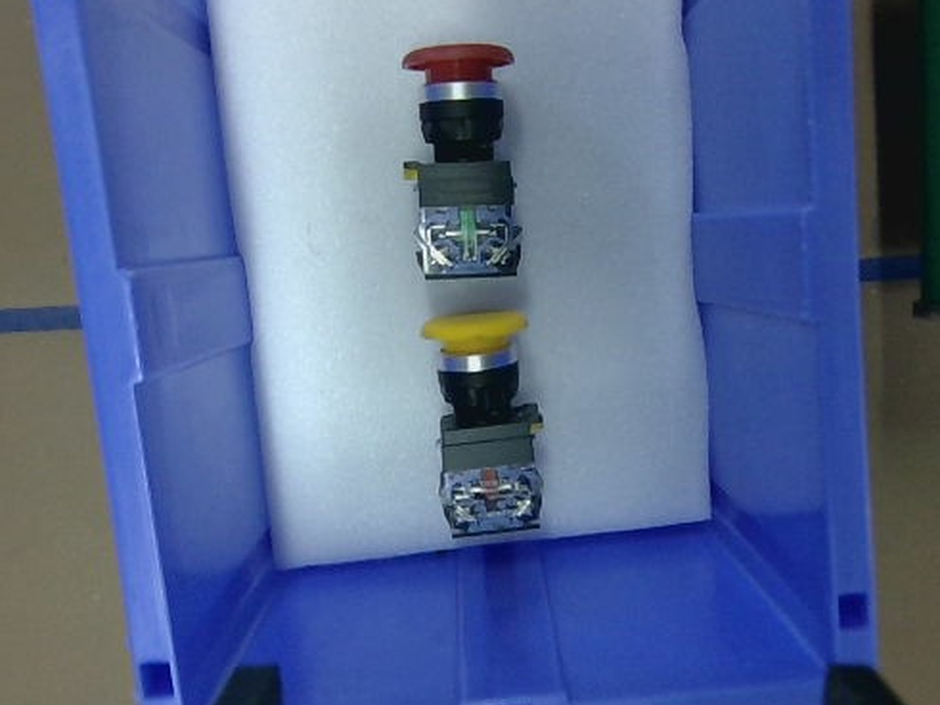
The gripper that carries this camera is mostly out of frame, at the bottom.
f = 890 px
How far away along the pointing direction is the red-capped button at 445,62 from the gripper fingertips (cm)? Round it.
15

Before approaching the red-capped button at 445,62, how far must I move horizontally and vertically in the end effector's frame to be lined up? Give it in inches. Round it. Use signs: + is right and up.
-1, 6

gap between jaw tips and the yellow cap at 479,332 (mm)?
162

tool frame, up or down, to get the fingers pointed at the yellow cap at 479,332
up

